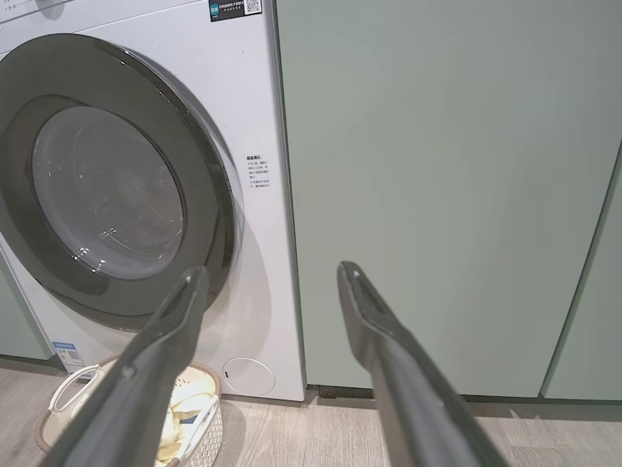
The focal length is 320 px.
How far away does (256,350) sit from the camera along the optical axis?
0.59 metres

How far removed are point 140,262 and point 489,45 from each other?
59.9cm

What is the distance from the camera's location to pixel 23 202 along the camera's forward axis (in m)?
0.49

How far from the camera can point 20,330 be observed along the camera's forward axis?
65.5cm

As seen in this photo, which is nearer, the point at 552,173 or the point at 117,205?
the point at 552,173

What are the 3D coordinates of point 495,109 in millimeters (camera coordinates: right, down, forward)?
(219, -148, 399)

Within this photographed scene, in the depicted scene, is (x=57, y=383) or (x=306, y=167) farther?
(x=57, y=383)

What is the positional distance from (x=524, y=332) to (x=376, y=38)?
0.49 metres

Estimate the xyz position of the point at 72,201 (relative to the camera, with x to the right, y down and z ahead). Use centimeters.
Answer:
(-43.0, -5.8, 52.2)

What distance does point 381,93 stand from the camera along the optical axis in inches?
15.56

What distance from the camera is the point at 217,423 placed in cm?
54.3

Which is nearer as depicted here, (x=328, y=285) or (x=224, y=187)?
(x=224, y=187)

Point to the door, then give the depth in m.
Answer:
(107,188), 0.502 m

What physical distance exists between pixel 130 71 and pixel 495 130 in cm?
46.0

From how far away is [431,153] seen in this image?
42.2 cm

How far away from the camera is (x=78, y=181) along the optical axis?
50.3 cm

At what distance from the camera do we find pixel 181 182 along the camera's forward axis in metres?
0.43

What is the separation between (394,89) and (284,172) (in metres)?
0.17
